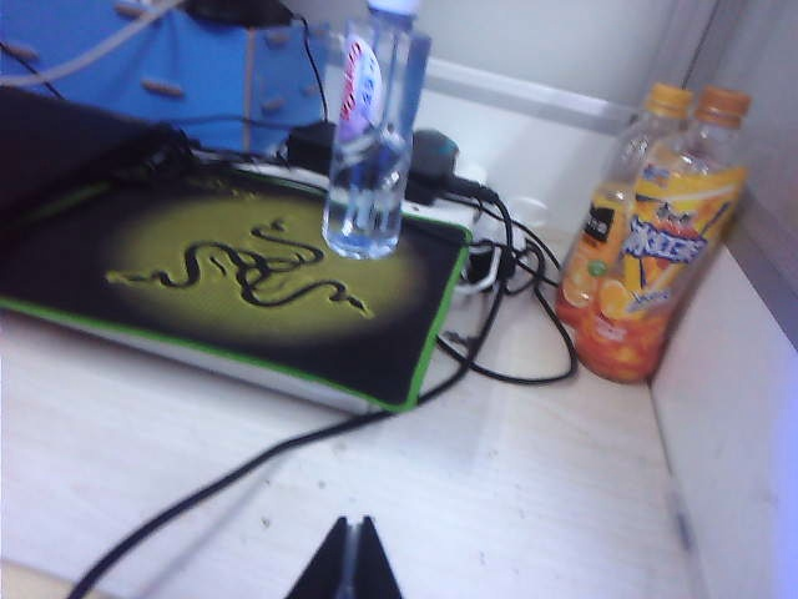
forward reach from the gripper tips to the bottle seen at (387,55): 31 cm
